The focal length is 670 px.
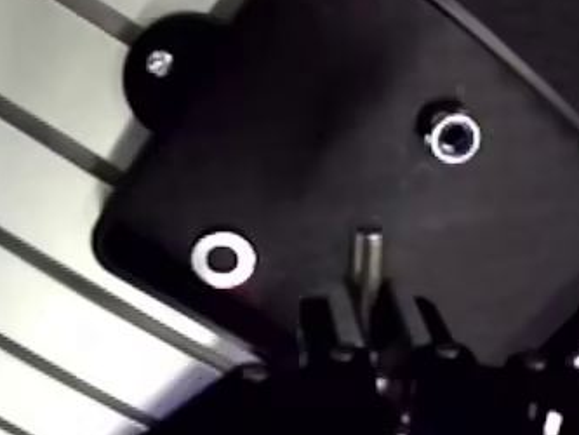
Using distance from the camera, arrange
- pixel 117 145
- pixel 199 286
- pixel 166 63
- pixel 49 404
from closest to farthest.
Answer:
pixel 166 63, pixel 117 145, pixel 199 286, pixel 49 404

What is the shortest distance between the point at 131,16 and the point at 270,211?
0.087 metres

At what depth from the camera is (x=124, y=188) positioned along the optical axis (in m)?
0.228

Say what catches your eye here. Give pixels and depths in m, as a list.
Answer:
- tray (524, 237): 0.259 m
- washer (223, 260): 0.256 m
- nut (454, 134): 0.231 m

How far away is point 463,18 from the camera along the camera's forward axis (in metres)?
0.211

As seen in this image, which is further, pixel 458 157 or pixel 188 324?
pixel 188 324

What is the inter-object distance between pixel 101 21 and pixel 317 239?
0.372 feet

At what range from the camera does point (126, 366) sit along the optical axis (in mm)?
284

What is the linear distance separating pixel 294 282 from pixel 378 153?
0.062m

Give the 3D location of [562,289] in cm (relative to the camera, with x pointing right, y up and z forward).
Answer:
(11.9, -3.0, 27.2)

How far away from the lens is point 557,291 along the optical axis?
27.2 cm

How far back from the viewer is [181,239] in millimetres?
252

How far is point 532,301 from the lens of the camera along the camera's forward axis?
0.273 m

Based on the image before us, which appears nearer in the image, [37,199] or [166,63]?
[166,63]

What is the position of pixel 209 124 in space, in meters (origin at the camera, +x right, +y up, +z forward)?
(-0.028, 0.033, 0.233)

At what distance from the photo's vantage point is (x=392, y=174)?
244mm

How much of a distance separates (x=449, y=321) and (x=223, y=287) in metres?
0.097

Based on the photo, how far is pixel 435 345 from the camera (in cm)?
14.1
